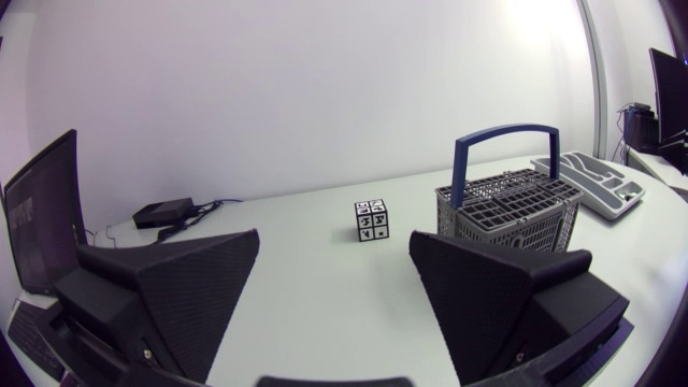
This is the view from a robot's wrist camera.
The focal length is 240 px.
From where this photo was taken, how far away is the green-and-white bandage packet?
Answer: Green-and-white bandage packet not visible
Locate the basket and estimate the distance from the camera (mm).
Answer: column 514, row 210, 242 mm
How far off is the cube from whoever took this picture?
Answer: ~453 mm
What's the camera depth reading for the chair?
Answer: No chair in view
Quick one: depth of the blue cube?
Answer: Not found
